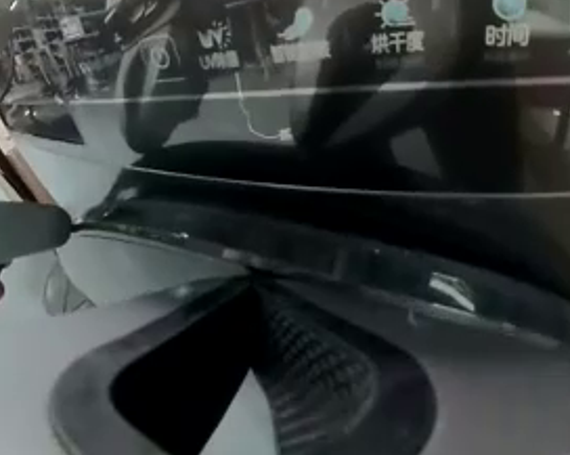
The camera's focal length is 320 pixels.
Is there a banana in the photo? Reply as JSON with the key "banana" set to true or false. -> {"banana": false}
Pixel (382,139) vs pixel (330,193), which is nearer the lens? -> Pixel (382,139)
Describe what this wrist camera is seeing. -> The camera is close to a shiny black surface on what looks like an appliance, with icons and Chinese labels along the top. Below it is a pale surface, and two dark gripper fingers, one of them textured, reach in from the bottom of the view. The glossy surface shows blurry reflections.
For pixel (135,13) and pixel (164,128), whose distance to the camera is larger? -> Pixel (164,128)
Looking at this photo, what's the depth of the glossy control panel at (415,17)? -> Approximately 7.7 centimeters
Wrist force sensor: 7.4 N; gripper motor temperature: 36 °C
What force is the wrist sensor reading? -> The wrist force sensor reads 7.4 N.
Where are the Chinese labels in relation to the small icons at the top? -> Under the icons
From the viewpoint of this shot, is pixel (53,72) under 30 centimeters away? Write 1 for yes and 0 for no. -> 1
